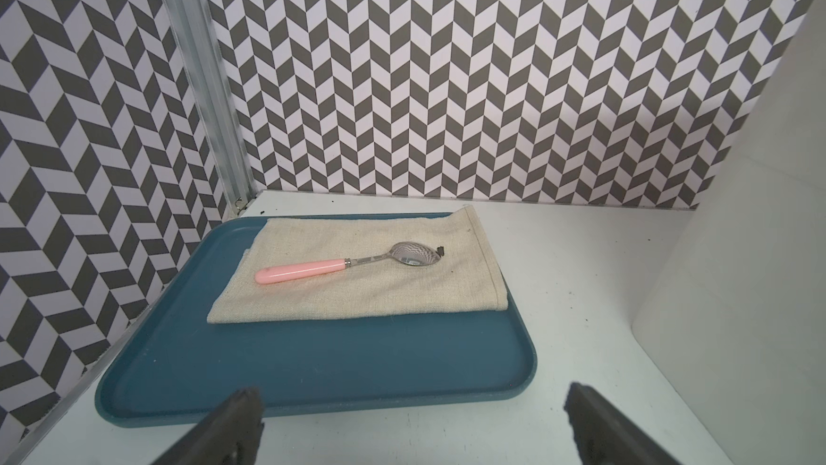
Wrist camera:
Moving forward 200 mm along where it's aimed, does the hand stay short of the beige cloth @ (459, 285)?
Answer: No
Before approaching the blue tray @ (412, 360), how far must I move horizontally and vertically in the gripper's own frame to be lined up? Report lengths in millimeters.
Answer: right by 11; down by 123
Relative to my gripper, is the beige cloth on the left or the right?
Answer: right
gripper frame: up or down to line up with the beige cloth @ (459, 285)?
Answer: down
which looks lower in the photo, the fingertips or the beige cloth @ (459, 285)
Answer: The fingertips
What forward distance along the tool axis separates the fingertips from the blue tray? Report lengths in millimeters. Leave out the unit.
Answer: 112
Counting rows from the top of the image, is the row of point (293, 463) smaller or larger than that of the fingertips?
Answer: Larger
